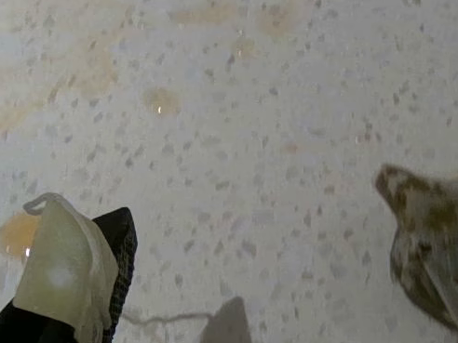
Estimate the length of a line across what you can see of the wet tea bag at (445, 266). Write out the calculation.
Actual span ≈ 3.5 cm
Edges: (440, 321), (455, 177)
Span in the image = √((455 − 440)² + (321 − 177)²) = 145 px
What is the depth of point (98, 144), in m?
0.178
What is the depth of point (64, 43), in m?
0.193
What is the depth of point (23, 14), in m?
0.199
